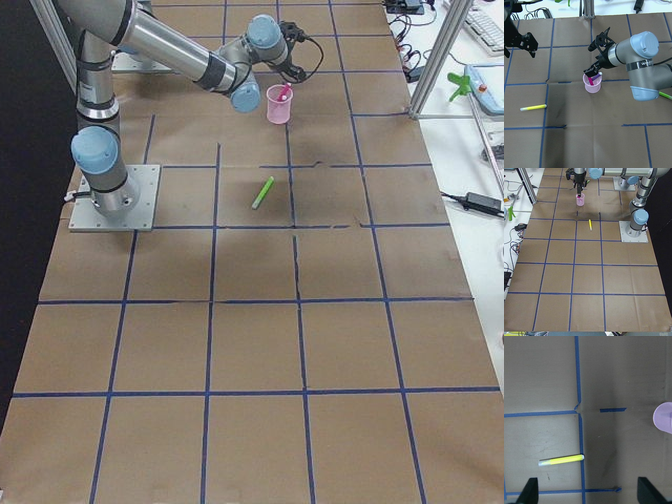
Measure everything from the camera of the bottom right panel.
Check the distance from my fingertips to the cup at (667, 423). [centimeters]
30.0

